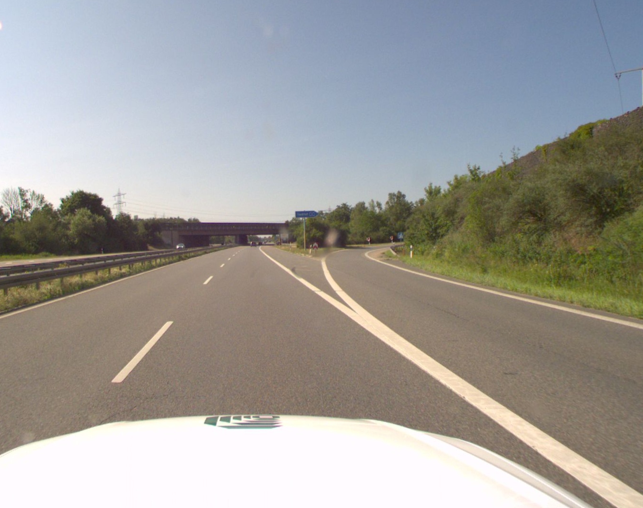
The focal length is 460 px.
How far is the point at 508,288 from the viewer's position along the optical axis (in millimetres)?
15622

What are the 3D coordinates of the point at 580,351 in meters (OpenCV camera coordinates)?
(3.29, 1.26, 6.92)

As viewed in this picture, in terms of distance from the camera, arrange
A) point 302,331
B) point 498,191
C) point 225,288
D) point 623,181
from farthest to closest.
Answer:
point 498,191 > point 623,181 > point 225,288 > point 302,331

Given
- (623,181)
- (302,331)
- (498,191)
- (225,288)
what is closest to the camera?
(302,331)

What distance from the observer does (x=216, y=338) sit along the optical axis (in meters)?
7.19

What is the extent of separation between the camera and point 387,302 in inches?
465

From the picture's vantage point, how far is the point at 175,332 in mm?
7550

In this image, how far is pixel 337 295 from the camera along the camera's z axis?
42.8ft

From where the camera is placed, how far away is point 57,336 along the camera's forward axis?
272 inches

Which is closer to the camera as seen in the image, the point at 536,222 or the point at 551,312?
the point at 551,312

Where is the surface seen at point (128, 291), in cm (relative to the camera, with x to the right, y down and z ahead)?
(-613, 119, 1369)

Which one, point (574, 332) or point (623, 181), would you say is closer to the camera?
point (574, 332)

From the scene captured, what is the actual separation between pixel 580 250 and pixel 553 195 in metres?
2.48

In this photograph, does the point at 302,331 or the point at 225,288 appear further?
the point at 225,288

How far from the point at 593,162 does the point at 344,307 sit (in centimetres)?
1359

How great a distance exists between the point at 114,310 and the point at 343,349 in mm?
5881

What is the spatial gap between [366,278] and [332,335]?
452 inches

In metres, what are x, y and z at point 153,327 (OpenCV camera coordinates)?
(-3.10, 1.32, 7.99)

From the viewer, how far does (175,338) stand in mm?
7128

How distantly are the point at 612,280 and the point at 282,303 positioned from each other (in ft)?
34.6

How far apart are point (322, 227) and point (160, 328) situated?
229 feet

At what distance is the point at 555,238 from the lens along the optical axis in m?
22.2

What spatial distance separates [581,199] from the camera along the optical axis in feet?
64.6
